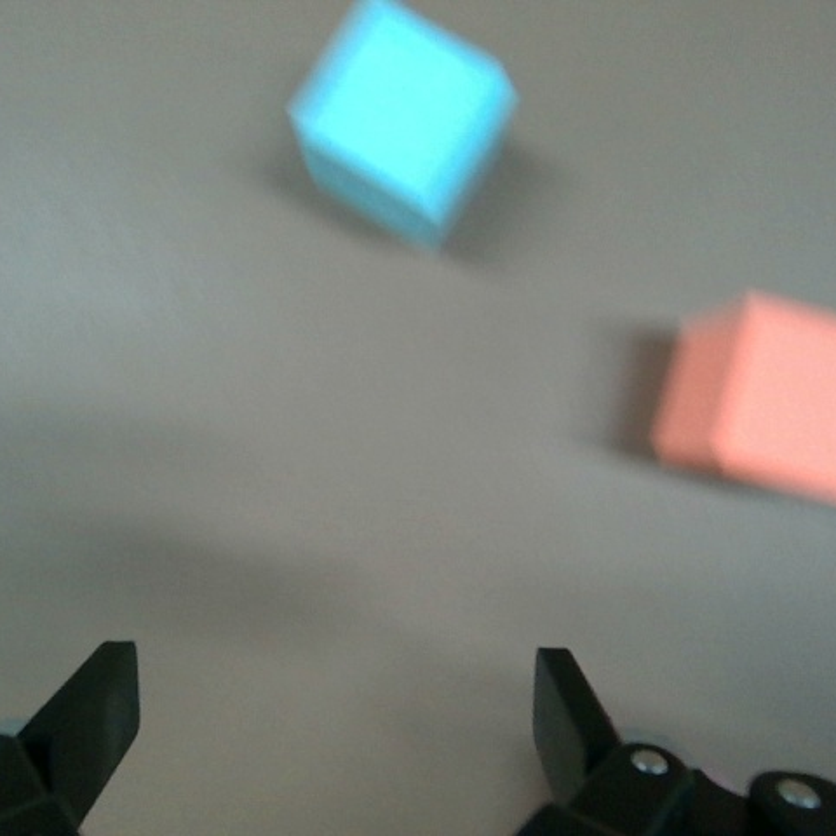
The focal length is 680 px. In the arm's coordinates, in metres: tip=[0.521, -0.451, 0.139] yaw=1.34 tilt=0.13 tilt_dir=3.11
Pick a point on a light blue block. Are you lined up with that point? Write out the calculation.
Light blue block: at (399, 114)
Spot straight below the gripper: (366, 573)
Error right in the image ≈ 0.019 m
Error up in the image ≈ 0.180 m
Image right, in the arm's axes = (cos(yaw), sin(yaw)) = (cos(1.34), sin(1.34)) = (0.229, 0.973)
Image up, in the arm's axes = (-sin(yaw), cos(yaw)) = (-0.973, 0.229)
Move = error right × image right + error up × image up = 0.019 × (0.229, 0.973) + 0.180 × (-0.973, 0.229) = (-0.171, 0.060) m
Goal = tip + move = (0.521, -0.451) + (-0.171, 0.060) = (0.350, -0.391) m
Distance to move = √((-0.171)² + 0.060²) = 0.181 m
Lined up (within 0.02 m)? 0.181 ≥ 0.02, so no
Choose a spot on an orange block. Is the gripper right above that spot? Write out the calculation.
Orange block: at (786, 392)
Spot straight below the gripper: (366, 573)
Error right in the image ≈ 0.151 m
Error up in the image ≈ 0.074 m
Image right, in the arm's axes = (cos(yaw), sin(yaw)) = (cos(1.34), sin(1.34)) = (0.229, 0.973)
Image up, in the arm's axes = (-sin(yaw), cos(yaw)) = (-0.973, 0.229)
Move = error right × image right + error up × image up = 0.151 × (0.229, 0.973) + 0.074 × (-0.973, 0.229) = (-0.037, 0.164) m
Goal = tip + move = (0.521, -0.451) + (-0.037, 0.164) = (0.484, -0.287) m
Distance to move = √((-0.037)² + 0.164²) = 0.168 m
Lined up (within 0.02 m)? 0.168 ≥ 0.02, so no
